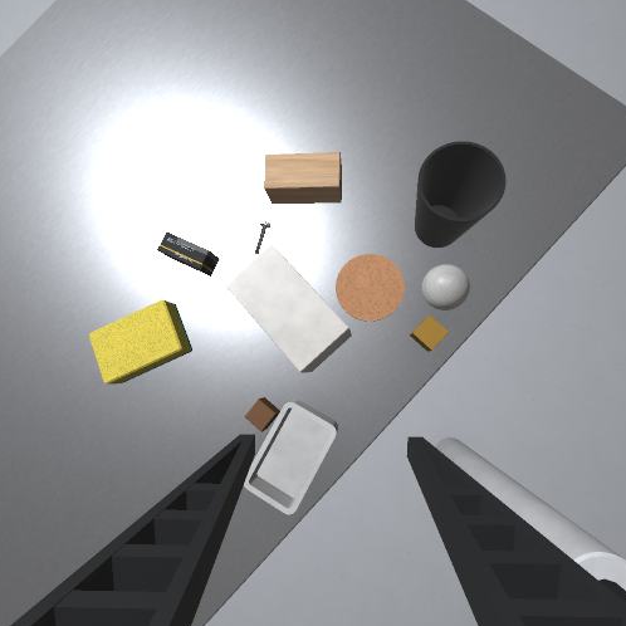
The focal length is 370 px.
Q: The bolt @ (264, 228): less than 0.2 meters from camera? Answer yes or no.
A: No.
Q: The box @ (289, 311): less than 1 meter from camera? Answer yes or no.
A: Yes.
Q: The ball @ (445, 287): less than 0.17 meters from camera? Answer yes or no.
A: No.
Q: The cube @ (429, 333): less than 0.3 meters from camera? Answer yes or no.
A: No.
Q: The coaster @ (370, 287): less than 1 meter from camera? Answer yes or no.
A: Yes.
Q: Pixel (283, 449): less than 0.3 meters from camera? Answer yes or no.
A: No.
